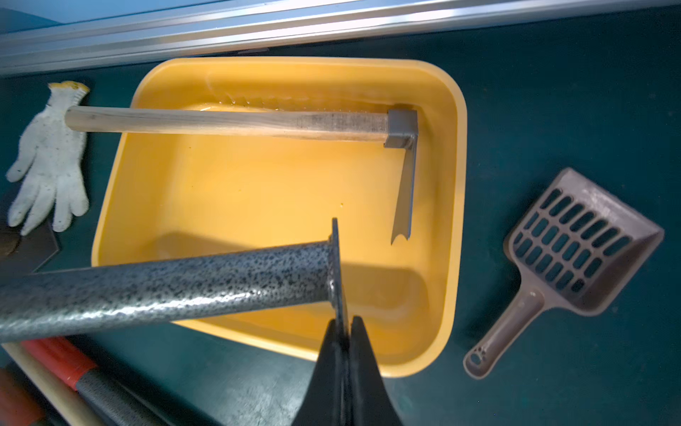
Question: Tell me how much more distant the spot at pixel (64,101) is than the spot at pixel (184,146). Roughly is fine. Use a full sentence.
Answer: The spot at pixel (64,101) is farther from the camera than the spot at pixel (184,146) by 0.07 meters.

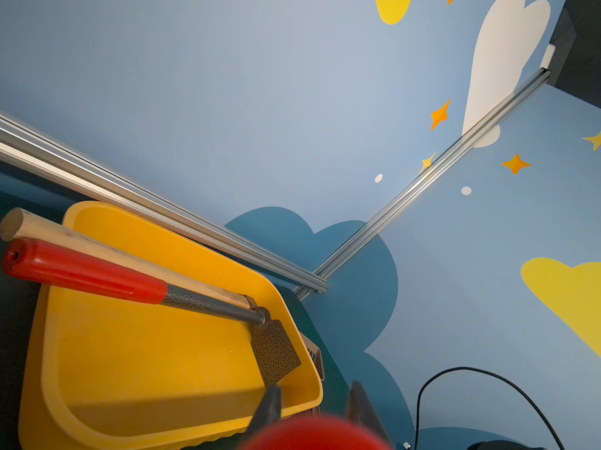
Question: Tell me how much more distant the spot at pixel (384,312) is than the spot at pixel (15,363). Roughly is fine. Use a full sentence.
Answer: The spot at pixel (384,312) is farther from the camera than the spot at pixel (15,363) by 0.49 meters.

